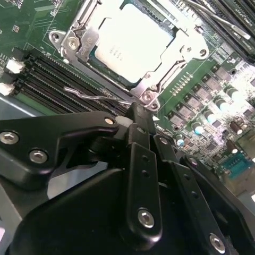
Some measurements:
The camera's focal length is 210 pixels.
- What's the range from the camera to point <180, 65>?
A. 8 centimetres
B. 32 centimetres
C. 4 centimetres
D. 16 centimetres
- D
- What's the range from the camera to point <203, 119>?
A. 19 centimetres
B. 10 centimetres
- A
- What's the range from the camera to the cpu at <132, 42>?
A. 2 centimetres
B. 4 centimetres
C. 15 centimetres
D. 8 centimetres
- C
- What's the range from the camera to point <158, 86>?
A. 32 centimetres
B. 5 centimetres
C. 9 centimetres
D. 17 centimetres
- D
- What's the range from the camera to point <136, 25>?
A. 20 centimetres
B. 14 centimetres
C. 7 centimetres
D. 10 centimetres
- B
